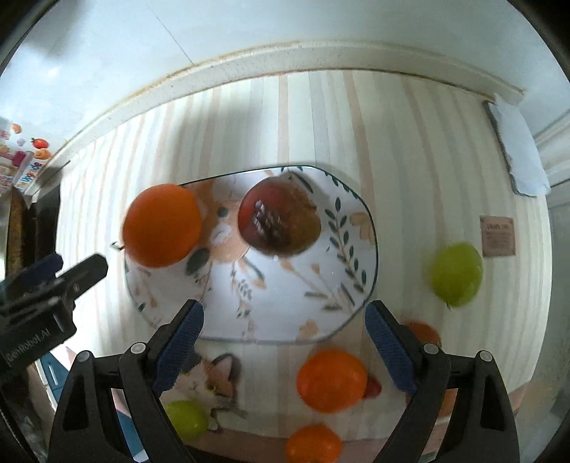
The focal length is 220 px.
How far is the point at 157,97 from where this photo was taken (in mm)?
233

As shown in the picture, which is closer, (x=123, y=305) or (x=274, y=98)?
(x=274, y=98)

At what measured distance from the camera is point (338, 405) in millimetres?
157

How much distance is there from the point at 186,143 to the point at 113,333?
322 mm

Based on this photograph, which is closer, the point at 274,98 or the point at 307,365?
the point at 307,365

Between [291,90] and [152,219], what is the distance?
224mm

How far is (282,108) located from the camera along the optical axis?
0.23m

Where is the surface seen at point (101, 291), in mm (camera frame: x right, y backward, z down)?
(-307, -270, 82)

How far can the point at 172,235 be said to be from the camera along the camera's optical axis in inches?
7.39

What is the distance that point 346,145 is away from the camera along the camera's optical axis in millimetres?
217

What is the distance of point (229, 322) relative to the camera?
216 millimetres

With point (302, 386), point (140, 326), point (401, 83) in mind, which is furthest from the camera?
point (140, 326)

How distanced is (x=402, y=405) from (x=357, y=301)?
0.510ft

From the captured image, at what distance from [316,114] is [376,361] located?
0.28 metres

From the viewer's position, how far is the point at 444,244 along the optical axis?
191 millimetres

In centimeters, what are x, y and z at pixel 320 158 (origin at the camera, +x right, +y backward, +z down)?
(3.9, -22.1, -9.0)

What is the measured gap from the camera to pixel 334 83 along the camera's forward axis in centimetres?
22.4

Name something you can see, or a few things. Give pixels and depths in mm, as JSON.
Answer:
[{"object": "striped mat", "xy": [249, 124], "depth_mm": 239}, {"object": "green fruit", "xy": [456, 273], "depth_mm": 150}, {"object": "plate", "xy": [352, 285], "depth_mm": 206}]
